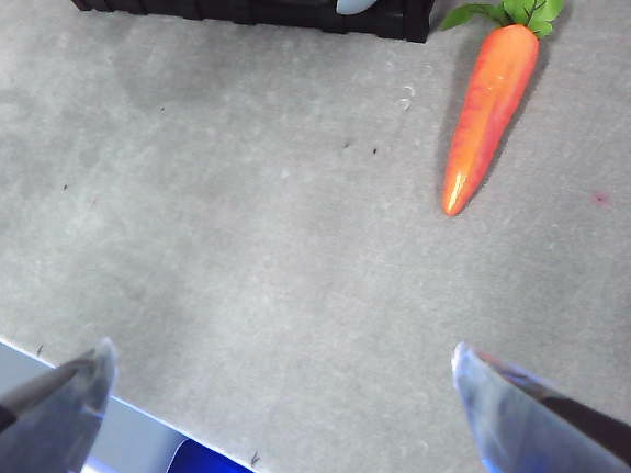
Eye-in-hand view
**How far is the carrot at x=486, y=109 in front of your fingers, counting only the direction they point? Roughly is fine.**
~24 centimetres

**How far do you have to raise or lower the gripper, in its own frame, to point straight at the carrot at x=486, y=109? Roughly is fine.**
5 centimetres up

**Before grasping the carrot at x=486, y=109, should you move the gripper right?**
yes

